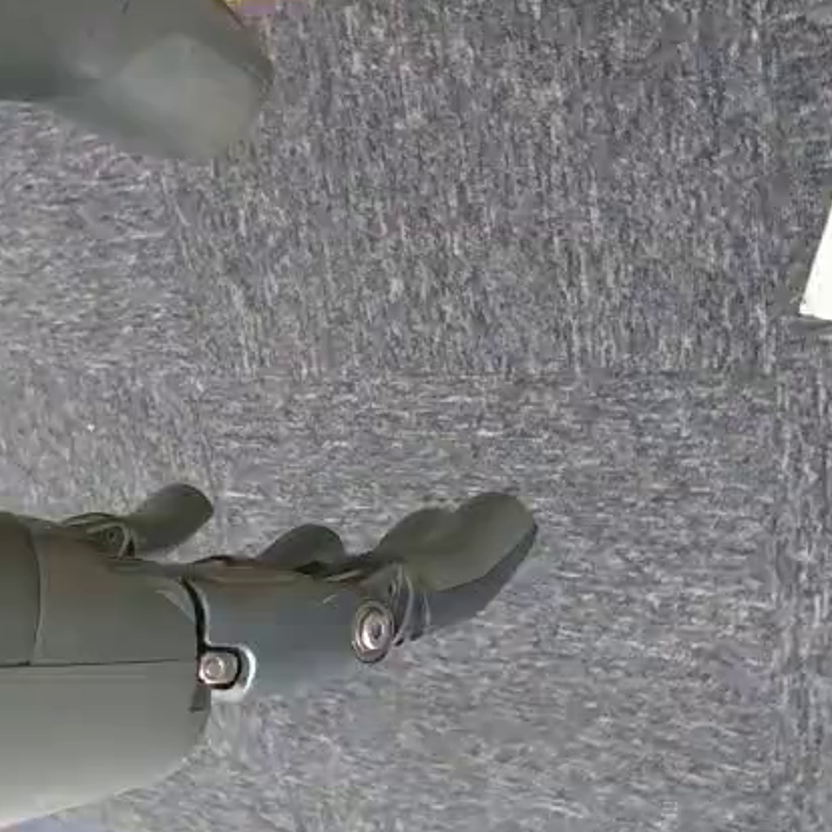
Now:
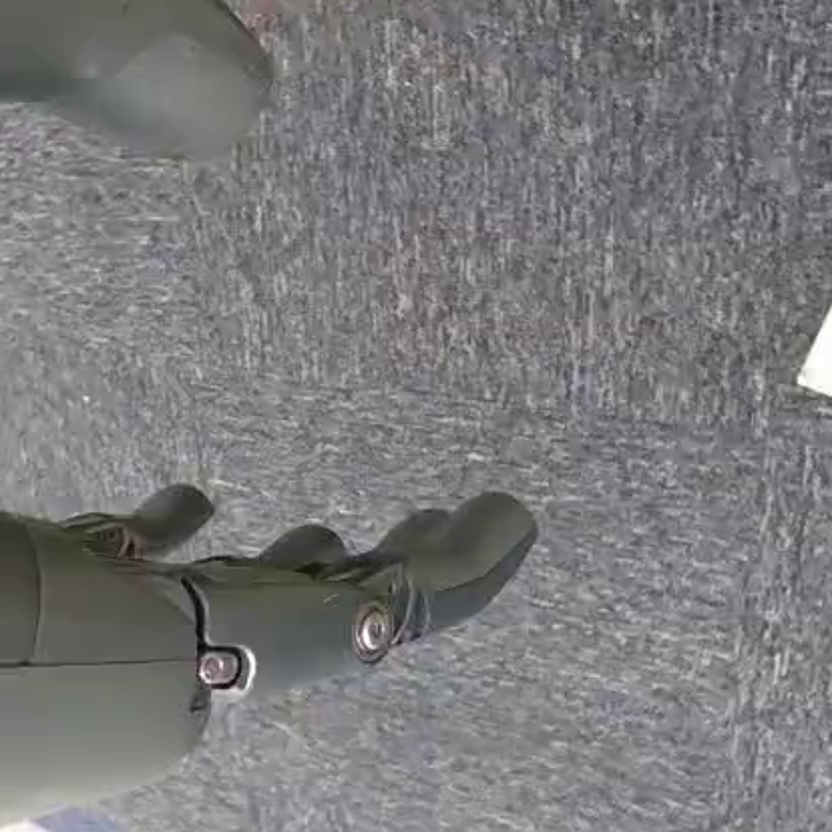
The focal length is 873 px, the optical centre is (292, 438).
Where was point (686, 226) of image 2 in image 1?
[667, 169]
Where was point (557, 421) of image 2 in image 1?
[563, 384]
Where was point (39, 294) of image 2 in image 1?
[33, 328]
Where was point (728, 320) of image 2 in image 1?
[722, 258]
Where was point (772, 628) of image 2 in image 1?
[807, 569]
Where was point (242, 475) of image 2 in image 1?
[252, 483]
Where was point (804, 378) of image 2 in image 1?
[806, 307]
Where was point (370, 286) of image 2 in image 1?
[360, 274]
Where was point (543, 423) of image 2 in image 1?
[549, 388]
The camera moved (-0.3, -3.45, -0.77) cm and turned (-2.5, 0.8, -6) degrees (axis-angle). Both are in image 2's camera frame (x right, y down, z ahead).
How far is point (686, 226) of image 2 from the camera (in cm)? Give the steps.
In image 1: (667, 169)
Lens distortion: small
Corrected for the turn = (667, 169) rotated by (2.5, -0.8, 6) degrees = (686, 169)
Parallax in y = 169 − 226 = -57 px
Pixels from centre = 169 − 438 = -269 px
Depth = (focal length × move down − pixels from centre × move ahead) / parallax = (873 × (-3.45) − (-269) × (-0.77)) / (-57) = (-3011.85 − 207.13) / (-57) = -3218.98 / (-57) = 56.5 cm
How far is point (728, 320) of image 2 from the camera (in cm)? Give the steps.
In image 1: (722, 258)
Lens distortion: small
Corrected for the turn = (722, 258) rotated by (2.5, -0.8, 6) degrees = (729, 265)
Parallax in y = 265 − 320 = -55 px
Pixels from centre = 265 − 438 = -173 px
Depth = (focal length × move down − pixels from centre × move ahead) / parallax = (873 × (-3.45) − (-173) × (-0.77)) / (-55) = (-3011.85 − 133.21) / (-55) = -3145.06 / (-55) = 57.2 cm
